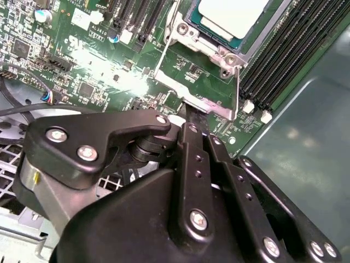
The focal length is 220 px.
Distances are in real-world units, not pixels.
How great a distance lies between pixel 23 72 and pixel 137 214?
18.8cm

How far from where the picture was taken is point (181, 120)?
145mm

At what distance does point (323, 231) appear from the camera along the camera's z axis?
12.3 cm

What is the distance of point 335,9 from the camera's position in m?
0.17

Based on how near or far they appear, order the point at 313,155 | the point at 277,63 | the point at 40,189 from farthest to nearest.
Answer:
the point at 277,63 > the point at 313,155 > the point at 40,189

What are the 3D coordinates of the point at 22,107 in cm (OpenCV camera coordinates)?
(-13.0, -1.9, 18.3)

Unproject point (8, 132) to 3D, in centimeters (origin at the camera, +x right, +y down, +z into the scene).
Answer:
(-16.9, 0.3, 21.9)

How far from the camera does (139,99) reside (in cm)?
20.0

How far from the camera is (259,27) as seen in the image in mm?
170

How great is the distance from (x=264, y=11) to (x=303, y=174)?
4.90 inches

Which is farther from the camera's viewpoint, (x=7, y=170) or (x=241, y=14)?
(x=7, y=170)

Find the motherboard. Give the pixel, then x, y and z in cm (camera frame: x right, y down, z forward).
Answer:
(82,55), at (-7.7, -6.2, 18.0)

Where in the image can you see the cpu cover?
(183, 92)

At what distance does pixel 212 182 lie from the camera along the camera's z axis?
104mm

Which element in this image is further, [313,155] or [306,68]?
[306,68]

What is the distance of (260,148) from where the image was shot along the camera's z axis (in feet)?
0.67

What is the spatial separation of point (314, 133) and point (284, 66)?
0.204 feet

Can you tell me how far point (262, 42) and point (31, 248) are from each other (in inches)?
9.83

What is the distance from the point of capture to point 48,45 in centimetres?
17.6
